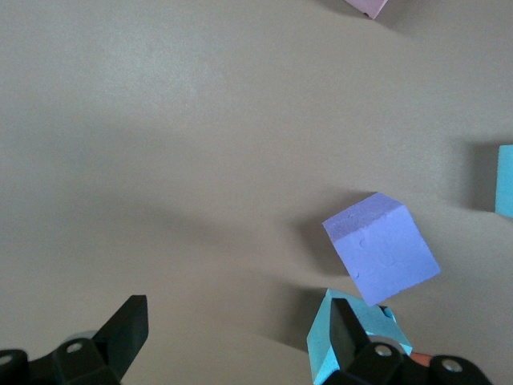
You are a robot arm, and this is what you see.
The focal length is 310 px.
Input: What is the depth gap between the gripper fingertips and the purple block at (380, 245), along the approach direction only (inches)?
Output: ~2.5 in
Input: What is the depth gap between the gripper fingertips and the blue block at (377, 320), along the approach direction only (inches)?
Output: ~3.7 in
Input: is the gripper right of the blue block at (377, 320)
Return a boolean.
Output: false
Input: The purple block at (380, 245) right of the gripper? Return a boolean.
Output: true
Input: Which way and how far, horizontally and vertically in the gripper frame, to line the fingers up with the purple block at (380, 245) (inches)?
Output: right: 3.9 in, then up: 0.8 in
